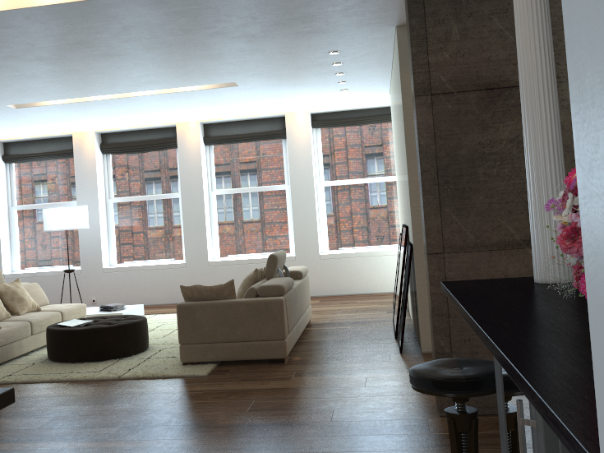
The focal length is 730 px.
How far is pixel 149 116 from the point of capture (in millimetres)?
10937

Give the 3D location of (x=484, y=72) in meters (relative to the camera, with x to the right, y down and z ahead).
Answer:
(1.15, -0.97, 4.62)

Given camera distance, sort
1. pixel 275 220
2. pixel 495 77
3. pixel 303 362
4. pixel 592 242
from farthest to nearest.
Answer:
pixel 275 220, pixel 303 362, pixel 495 77, pixel 592 242

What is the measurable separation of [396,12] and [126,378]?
3.94 metres

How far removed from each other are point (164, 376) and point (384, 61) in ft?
14.0

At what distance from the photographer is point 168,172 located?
12.4 meters

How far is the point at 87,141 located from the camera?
40.0 ft

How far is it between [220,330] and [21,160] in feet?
24.8

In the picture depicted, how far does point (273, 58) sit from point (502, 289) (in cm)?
496

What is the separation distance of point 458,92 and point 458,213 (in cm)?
76

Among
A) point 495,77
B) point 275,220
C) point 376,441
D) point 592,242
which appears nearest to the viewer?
point 592,242

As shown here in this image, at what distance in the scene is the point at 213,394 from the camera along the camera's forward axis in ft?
18.5

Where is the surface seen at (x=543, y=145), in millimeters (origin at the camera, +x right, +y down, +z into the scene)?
(1099, -373, 3382)

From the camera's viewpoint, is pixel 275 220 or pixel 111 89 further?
pixel 275 220

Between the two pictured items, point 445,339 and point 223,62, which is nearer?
point 445,339

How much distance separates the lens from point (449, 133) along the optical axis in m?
4.65

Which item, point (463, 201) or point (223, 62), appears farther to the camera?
point (223, 62)

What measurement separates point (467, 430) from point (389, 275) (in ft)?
29.2

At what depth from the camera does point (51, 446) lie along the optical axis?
4515 millimetres

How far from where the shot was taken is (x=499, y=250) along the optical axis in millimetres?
4639

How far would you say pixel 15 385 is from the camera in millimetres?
6378

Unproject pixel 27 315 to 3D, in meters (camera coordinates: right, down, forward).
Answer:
(-3.20, 1.03, 8.37)

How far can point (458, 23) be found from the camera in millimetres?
4630
